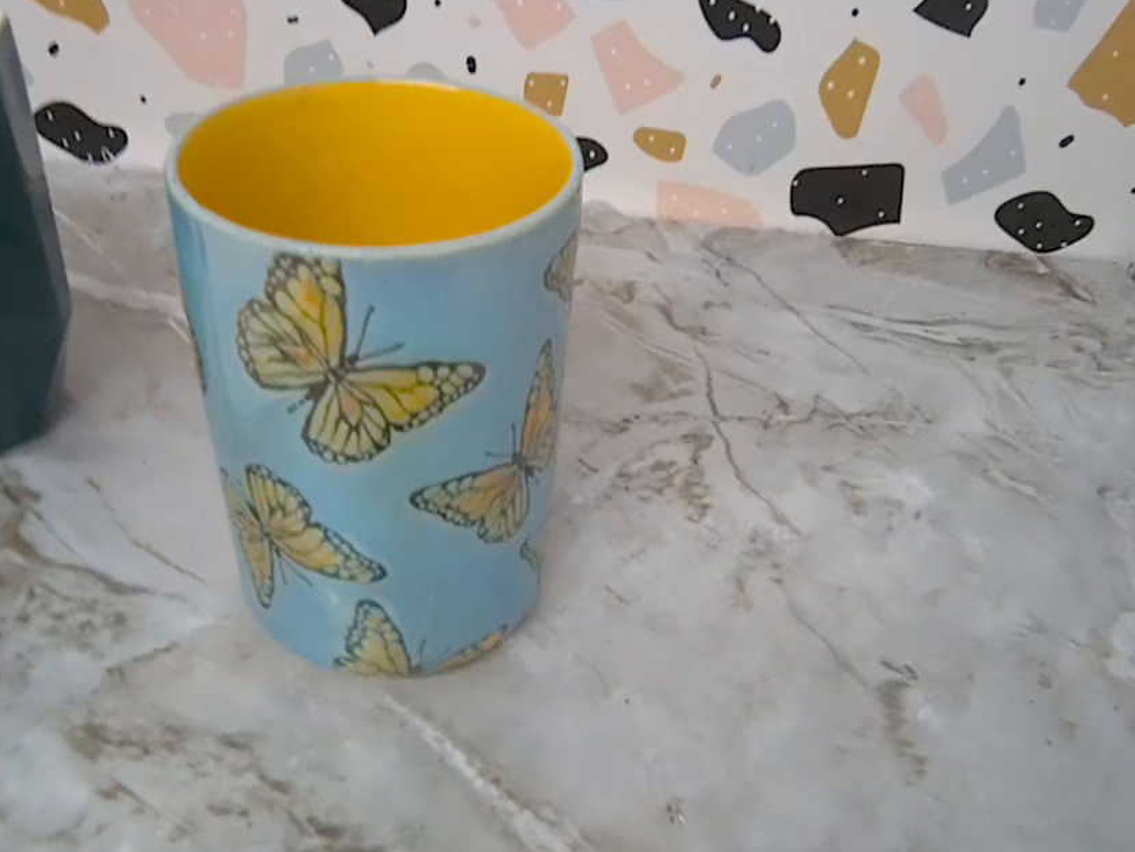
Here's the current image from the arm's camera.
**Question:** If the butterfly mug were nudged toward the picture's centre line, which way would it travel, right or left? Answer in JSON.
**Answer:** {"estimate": "right"}

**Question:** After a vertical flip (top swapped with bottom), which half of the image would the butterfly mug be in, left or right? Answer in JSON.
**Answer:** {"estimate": "left"}

